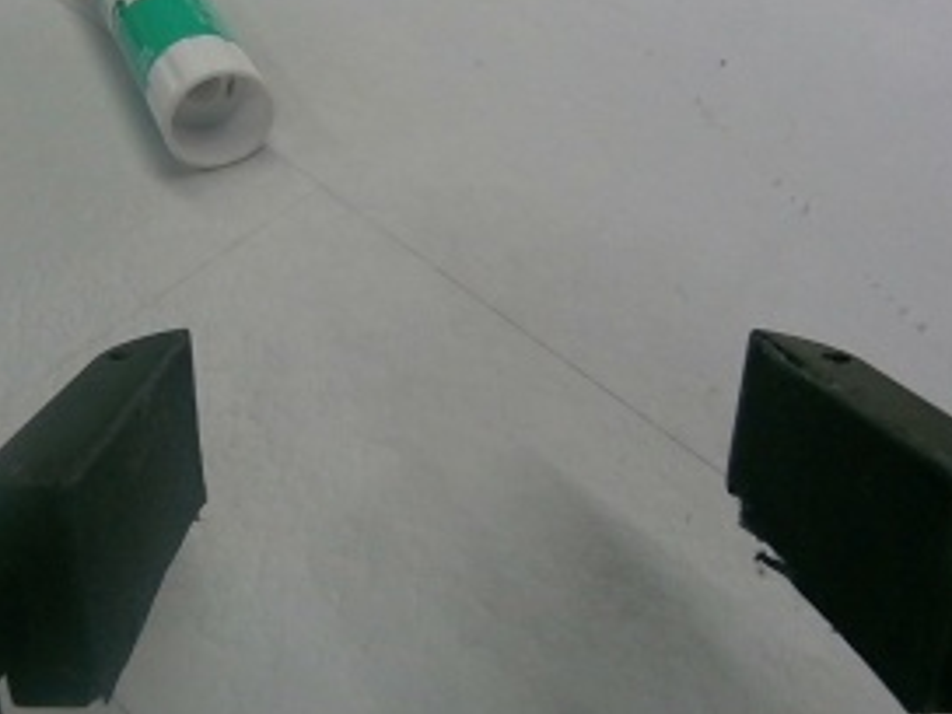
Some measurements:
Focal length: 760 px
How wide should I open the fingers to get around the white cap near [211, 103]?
Approx. 24mm

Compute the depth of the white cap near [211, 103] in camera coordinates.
Approx. 161mm

